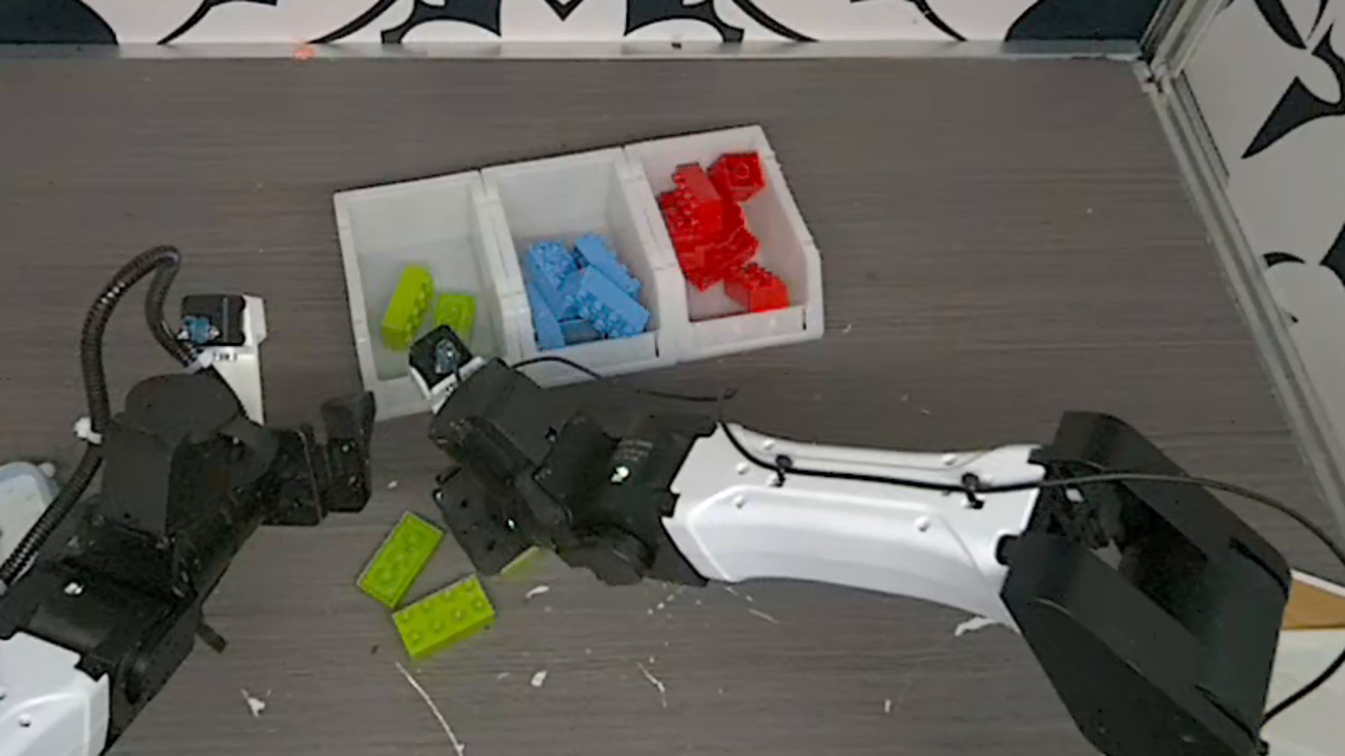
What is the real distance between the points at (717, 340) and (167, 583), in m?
0.503
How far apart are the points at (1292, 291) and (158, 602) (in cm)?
100.4
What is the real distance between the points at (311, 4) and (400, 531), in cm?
54.6
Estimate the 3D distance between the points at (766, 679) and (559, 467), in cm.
30.2
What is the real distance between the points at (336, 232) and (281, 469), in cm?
28.4
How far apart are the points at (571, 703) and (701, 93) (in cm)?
60.8
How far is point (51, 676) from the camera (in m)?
0.567
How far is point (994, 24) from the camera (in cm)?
128.6
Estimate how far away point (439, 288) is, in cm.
105.5
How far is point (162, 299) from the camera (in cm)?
69.4
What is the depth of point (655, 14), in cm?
125.5
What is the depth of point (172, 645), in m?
0.625
